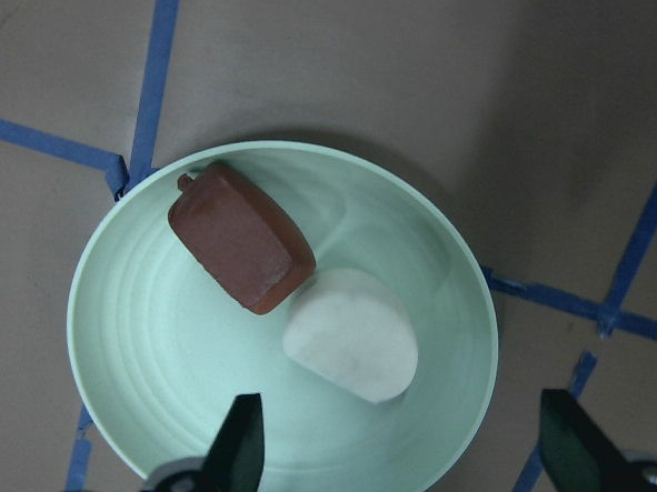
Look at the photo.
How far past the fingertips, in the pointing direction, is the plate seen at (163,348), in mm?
89 mm
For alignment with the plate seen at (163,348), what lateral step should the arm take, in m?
left by 0.107 m
